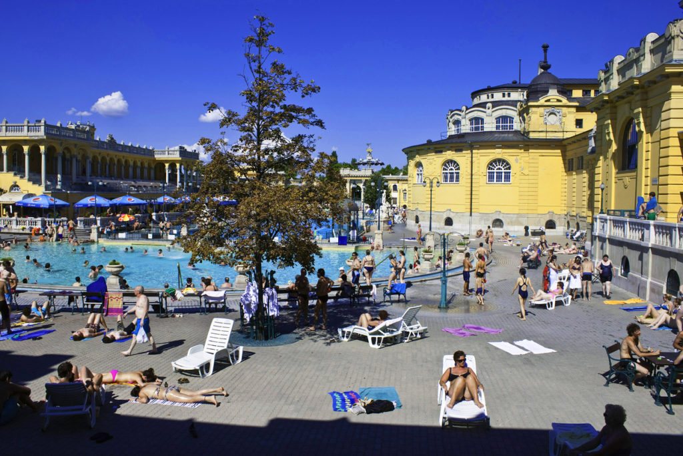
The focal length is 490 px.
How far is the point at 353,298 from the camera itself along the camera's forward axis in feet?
53.7

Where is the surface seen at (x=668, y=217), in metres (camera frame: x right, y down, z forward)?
(12.42, -0.38, 18.70)

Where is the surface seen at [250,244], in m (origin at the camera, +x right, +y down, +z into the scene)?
(-2.04, 0.37, 11.05)

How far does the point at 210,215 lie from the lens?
11391 millimetres

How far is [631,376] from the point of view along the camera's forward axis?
28.8ft

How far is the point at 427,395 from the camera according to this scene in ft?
28.3

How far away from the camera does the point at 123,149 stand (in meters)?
64.6

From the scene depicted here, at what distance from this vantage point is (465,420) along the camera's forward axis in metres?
7.30

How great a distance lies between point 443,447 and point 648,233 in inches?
539

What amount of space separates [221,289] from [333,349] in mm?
7977

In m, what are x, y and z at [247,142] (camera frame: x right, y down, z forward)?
(-2.30, -2.10, 12.12)

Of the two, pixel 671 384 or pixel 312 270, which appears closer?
pixel 671 384

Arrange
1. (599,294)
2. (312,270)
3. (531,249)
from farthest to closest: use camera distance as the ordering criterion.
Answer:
(531,249) > (599,294) > (312,270)

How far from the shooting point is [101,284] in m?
14.7

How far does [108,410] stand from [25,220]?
133 ft

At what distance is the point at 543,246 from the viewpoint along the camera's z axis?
1180 inches

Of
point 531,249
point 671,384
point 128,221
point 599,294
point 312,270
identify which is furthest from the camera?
point 128,221

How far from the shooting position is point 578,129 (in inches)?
1861

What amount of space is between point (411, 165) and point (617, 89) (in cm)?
3210

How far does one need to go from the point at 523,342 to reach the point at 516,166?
36585mm

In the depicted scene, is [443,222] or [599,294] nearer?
[599,294]

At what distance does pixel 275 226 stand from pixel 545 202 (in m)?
39.6

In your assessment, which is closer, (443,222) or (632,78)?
(632,78)
